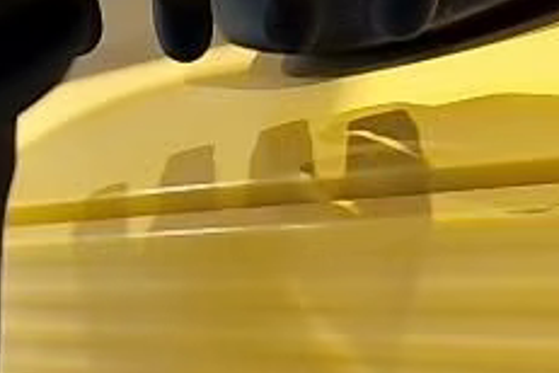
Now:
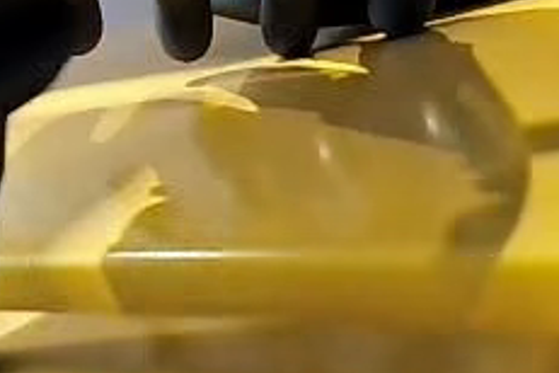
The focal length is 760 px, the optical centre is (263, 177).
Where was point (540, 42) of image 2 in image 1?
out of view
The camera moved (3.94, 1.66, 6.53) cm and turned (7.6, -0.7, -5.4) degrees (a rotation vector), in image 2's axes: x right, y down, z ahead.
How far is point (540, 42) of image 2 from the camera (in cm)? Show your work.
Same point in image 1: out of view, so can't triangulate
Depth ≈ 13.0 cm
